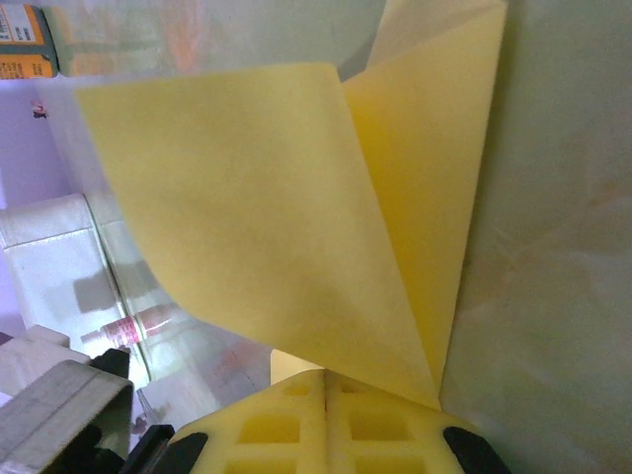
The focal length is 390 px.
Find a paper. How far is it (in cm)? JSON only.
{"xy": [235, 170], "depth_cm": 7.1}
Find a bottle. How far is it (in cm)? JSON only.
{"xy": [27, 46], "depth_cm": 29.1}
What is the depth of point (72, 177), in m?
0.499
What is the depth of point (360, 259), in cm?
6.6
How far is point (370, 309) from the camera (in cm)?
6.8
